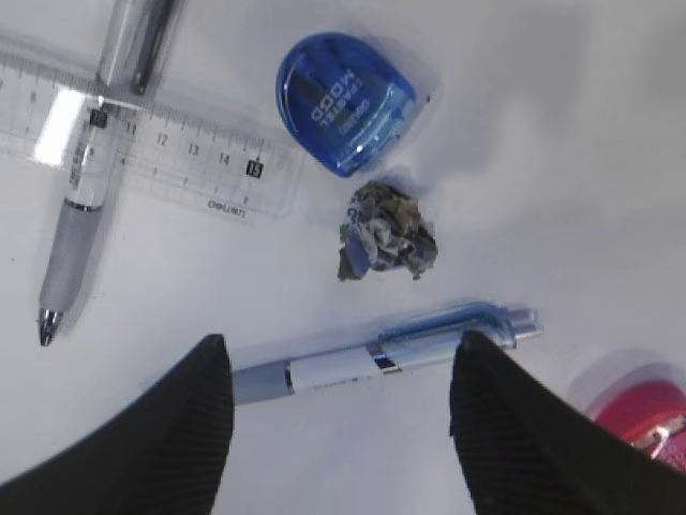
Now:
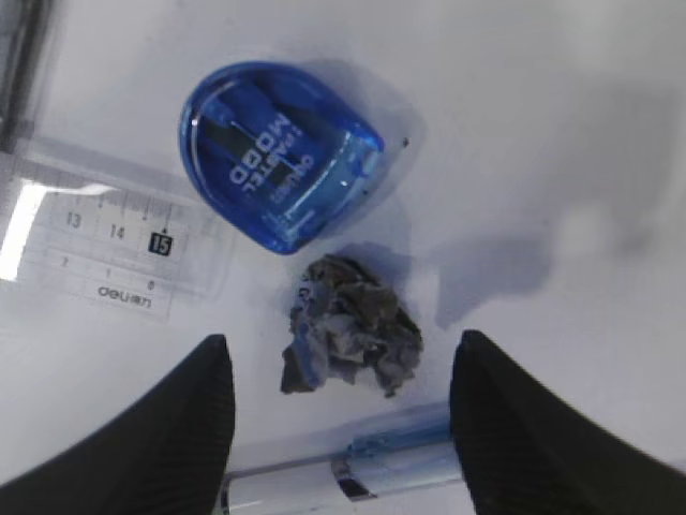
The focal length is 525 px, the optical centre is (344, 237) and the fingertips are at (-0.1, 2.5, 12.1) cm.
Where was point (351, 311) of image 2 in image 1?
[389, 220]
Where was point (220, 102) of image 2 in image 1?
[306, 60]
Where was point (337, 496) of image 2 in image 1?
[372, 369]
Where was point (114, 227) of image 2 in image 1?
[222, 156]
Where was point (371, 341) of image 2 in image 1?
[403, 241]
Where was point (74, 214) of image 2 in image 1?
[194, 145]
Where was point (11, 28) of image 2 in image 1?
[150, 6]
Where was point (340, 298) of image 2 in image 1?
[381, 210]
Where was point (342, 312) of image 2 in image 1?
[384, 218]
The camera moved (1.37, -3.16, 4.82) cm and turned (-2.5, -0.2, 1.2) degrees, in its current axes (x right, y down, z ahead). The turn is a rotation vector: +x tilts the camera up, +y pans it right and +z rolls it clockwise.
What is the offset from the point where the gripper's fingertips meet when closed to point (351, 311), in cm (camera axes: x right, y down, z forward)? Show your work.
In image 1: (389, 220)
Lens distortion: small
With the camera's turn undone = (389, 220) rotated by (2.5, 0.2, -1.2) degrees = (390, 196)
Parallax in y = 196 - 311 = -115 px
Pixels from centre = 196 - 237 = -41 px
Depth = (focal length * move down - pixels from centre * move ahead) / parallax = (525 * (-3.16) - (-41) * 4.82) / (-115) = (-1659 - (-197.62)) / (-115) = -1461.38 / (-115) = 12.7 cm
Right of the camera = (x - centre x) * depth / focal length = (351 - 344) * 12.7 / 525 = 0.2 cm
Down from the camera = (y - centre y) * depth / focal length = (311 - 237) * 12.7 / 525 = 1.8 cm
Offset = (right, down, depth) - fingertips = (0.2, 1.8, 12.7) - (-0.1, 2.5, 12.1) = (0.3, -0.7, 0.6) cm
Would the fingertips close on that exact spot? maybe
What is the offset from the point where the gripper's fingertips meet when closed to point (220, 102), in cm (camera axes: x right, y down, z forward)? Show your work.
In image 1: (306, 60)
Lens distortion: small
With the camera's turn undone = (306, 60) rotated by (2.5, 0.2, -1.2) degrees = (303, 35)
Parallax in x = 303 - 220 = 83 px
Pixels from centre = 303 - 344 = -41 px
Depth = (focal length * move right - pixels from centre * move ahead) / parallax = (525 * 1.37 - (-41) * 4.82) / 83 = (719.25 - (-197.62)) / 83 = 916.87 / 83 = 11.0 cm
Right of the camera = (x - centre x) * depth / focal length = (220 - 344) * 11.0 / 525 = -2.6 cm
Down from the camera = (y - centre y) * depth / focal length = (102 - 237) * 11.0 / 525 = -2.8 cm
Offset = (right, down, depth) - fingertips = (-2.6, -2.8, 11.0) - (-0.1, 2.5, 12.1) = (-2.5, -5.3, -1.1) cm
Would the fingertips close on that exact spot? no
